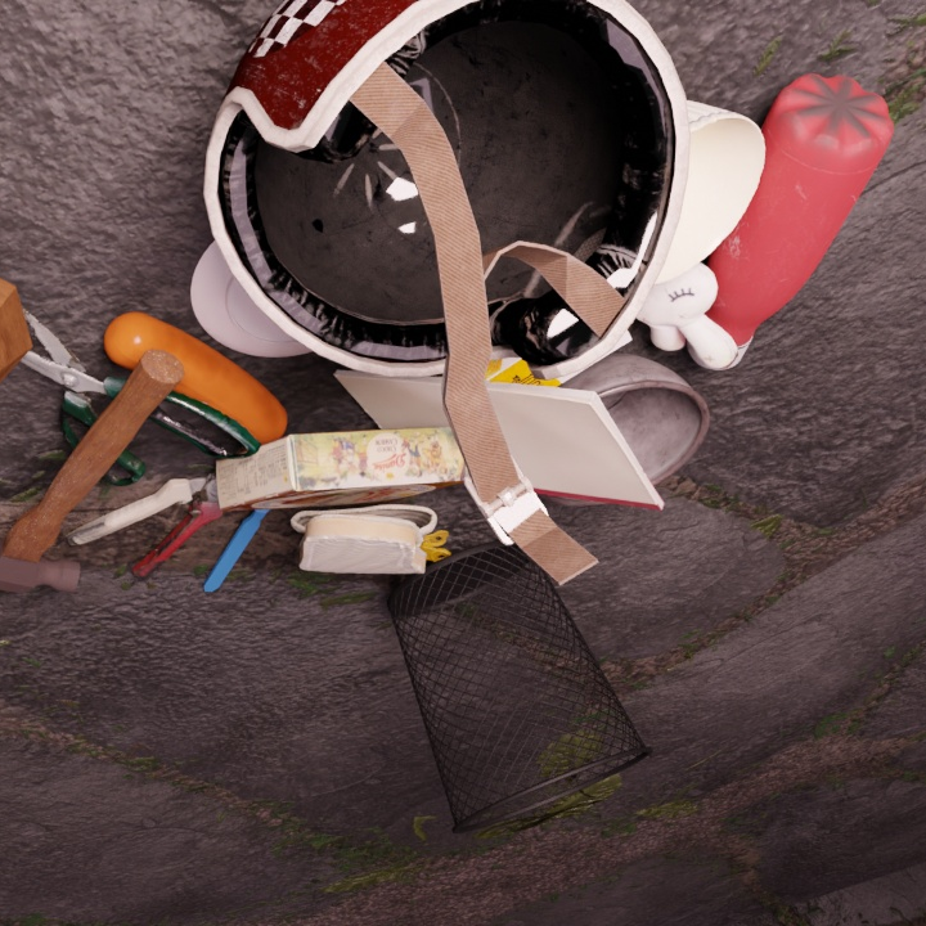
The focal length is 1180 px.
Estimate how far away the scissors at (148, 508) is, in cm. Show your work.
Opposite edges: (77, 544), (211, 475)
Real size across the view ≈ 12.1 cm
Size in pixels = √((211 - 77)² + (544 - 475)²) = 151 px
Depth = focal length · real size / size in pixels = 1180 · 12.1 / 151 = 94.6 cm
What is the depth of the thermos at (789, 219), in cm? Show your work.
Opposite edges: (886, 100), (728, 366)
Real size across the view ≈ 21.2 cm
Size in pixels = √((886 - 728)² + (366 - 100)²) = 309 px
Depth = focal length · real size / size in pixels = 1180 · 21.2 / 309 = 81.0 cm
